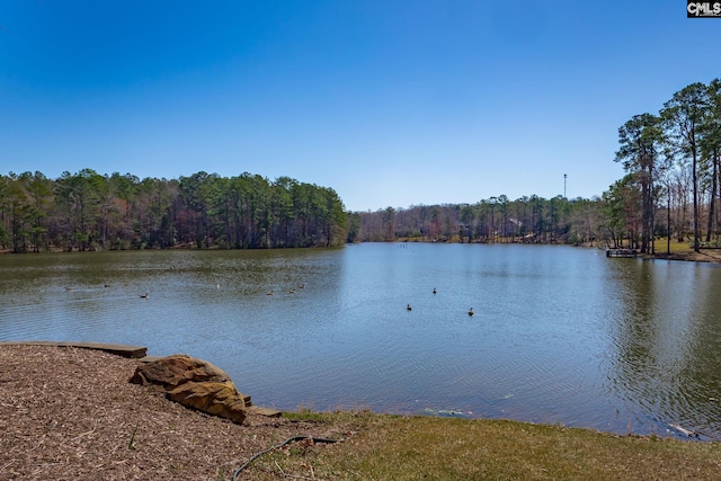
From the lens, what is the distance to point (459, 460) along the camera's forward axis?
6809 millimetres

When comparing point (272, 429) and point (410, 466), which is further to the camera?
point (272, 429)

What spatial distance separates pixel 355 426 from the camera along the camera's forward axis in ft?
28.2

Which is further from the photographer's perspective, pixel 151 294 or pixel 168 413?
pixel 151 294

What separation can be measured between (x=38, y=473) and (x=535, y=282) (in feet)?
126

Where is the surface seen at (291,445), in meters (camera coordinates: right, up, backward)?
(-1.12, -3.32, -7.12)

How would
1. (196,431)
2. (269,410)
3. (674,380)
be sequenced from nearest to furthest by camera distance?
(196,431) → (269,410) → (674,380)

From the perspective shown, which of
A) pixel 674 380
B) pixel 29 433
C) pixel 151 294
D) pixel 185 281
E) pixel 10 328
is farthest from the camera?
pixel 185 281

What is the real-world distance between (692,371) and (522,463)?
11186mm

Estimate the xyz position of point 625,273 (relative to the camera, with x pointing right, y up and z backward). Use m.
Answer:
(25.69, -3.16, -42.56)

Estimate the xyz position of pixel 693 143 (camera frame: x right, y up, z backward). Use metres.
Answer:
(40.19, 11.70, -53.06)

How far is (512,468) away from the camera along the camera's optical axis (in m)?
6.57

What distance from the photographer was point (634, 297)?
2834cm

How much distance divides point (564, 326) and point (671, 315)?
6.09 meters

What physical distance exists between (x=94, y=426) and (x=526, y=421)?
9.00 meters

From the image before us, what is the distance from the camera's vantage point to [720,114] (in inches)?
1927

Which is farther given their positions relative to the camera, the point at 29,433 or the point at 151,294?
the point at 151,294

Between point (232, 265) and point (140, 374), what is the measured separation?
47.2m

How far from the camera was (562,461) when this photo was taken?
6.96m

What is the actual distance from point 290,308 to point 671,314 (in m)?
20.5

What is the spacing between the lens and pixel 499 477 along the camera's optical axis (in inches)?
246

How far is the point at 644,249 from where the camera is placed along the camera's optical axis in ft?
205

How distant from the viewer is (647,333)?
63.1 feet
